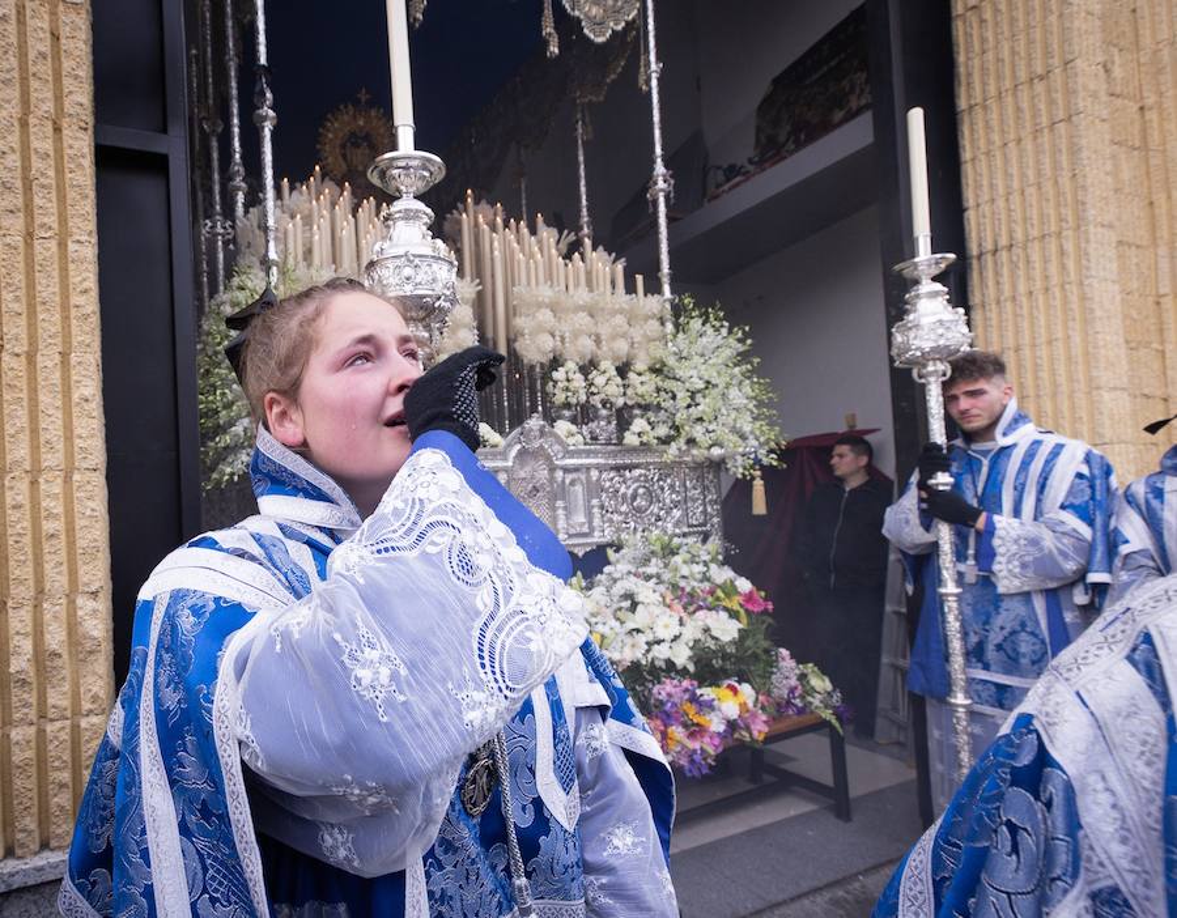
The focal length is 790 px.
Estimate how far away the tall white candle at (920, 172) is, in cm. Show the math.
Opposite edges: (915, 107), (923, 254)
Actual span: about 40.6 cm
Span in pixels = sqrt((923 - 915)^2 + (254 - 107)^2) = 147 px
Distance from the camera = focal length * actual span / span in pixels = 790 * 40.6 / 147 = 218.2 cm
